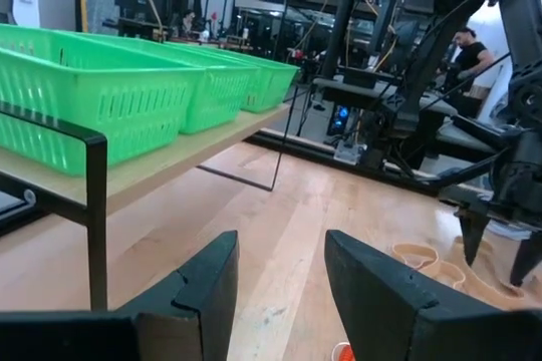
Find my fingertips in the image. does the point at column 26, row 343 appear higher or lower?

In the image, the point at column 26, row 343 appears lower than the fingertips.

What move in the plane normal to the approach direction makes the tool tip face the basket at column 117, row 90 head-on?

Needs 7.7 cm to the left and 4.4 cm up to point at the basket at column 117, row 90.

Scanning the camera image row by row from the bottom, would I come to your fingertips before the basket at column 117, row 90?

Yes.

